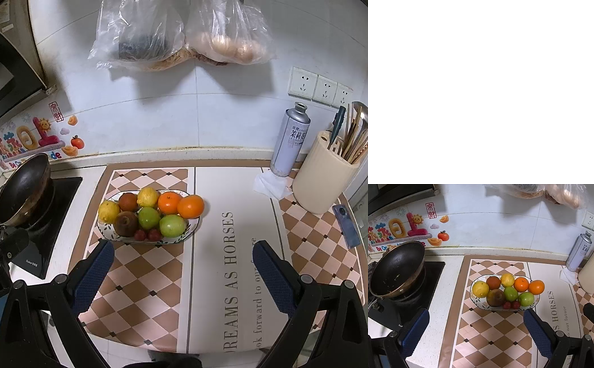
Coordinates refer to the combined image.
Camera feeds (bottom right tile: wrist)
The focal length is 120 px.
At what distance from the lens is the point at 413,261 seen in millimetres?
491

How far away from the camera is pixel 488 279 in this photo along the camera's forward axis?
44.9cm

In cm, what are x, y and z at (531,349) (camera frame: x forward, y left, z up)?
(31.8, -18.1, -25.5)

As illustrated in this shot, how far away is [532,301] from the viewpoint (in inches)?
15.22

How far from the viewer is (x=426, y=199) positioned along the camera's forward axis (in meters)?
0.385

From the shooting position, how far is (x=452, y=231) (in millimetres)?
526

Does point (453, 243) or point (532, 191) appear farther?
point (453, 243)

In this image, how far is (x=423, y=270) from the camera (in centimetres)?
47.3

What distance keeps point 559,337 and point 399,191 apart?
0.549 m

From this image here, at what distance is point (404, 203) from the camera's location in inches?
12.36

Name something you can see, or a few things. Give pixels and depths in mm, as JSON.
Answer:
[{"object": "black wok", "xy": [397, 268], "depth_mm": 484}, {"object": "oval patterned plate", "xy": [536, 300], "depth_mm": 413}]

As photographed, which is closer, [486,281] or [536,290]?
[536,290]

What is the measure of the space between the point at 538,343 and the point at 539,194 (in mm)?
452

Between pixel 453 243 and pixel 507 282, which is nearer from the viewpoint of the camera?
pixel 507 282

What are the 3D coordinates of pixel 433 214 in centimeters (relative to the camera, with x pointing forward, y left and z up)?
(45.1, 21.4, 28.2)

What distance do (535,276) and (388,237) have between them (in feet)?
2.931

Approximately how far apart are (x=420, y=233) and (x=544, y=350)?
26.04 inches

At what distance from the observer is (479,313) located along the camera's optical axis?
1.368ft
